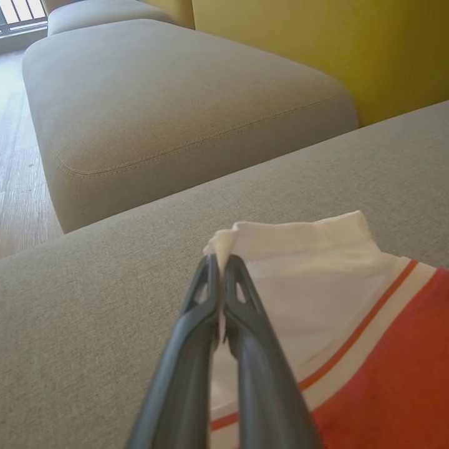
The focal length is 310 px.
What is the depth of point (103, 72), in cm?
65.7
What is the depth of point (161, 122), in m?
0.47
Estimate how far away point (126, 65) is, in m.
0.68
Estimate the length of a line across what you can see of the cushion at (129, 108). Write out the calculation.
Actual size: about 50.5 cm
Edge pixels: (38, 141), (277, 56)
Size in the image = sqrt((277 - 38)^2 + (141 - 56)^2) = 254 px
